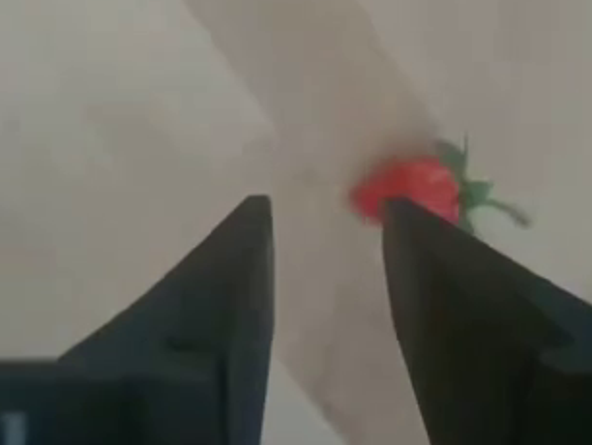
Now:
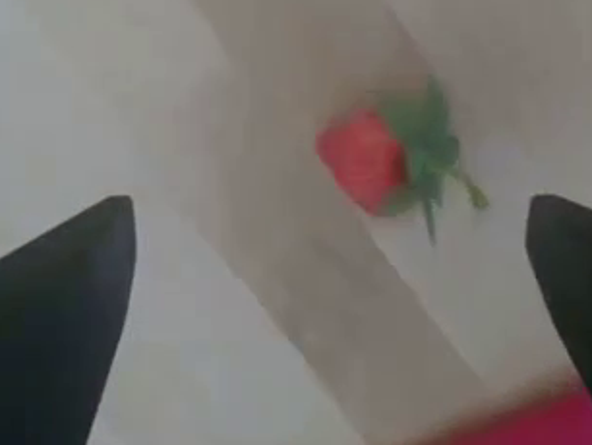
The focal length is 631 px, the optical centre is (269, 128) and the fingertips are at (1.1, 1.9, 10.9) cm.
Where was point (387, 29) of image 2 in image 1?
[401, 98]
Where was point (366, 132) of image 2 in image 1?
[432, 171]
